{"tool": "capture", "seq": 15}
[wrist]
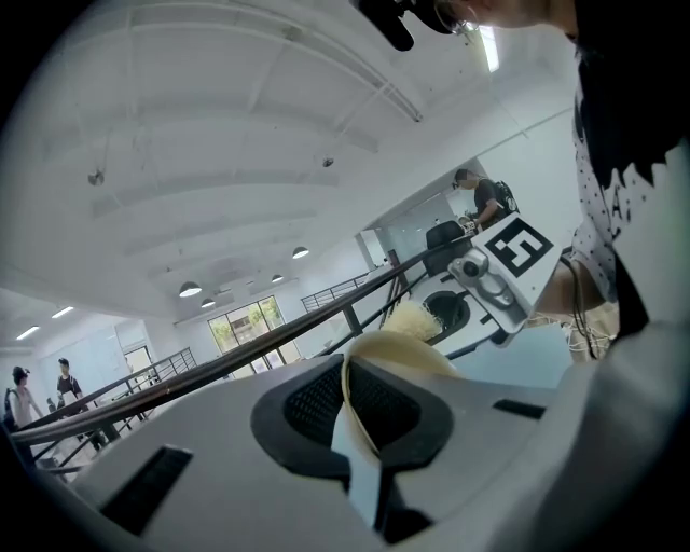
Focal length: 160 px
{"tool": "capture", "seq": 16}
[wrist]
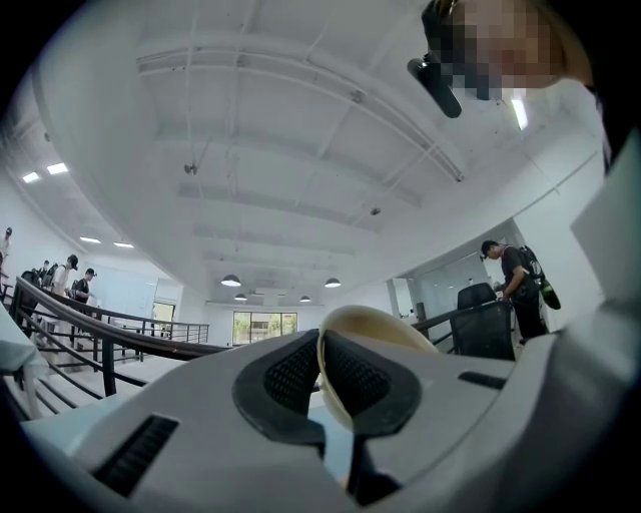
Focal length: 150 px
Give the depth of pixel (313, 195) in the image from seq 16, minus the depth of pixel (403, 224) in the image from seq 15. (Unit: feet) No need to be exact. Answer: -6 feet
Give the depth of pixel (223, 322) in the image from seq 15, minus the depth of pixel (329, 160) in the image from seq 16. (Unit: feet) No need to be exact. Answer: 10 feet
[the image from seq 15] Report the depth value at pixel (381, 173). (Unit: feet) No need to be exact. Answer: 11 feet
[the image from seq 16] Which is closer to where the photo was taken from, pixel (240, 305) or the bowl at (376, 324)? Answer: the bowl at (376, 324)
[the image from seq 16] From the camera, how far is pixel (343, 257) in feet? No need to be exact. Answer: 18 feet
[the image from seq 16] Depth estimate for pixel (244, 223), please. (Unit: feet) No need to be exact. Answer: 13 feet
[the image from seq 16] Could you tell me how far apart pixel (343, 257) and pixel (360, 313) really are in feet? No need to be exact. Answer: 18 feet
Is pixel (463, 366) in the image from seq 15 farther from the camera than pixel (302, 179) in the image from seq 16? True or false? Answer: false
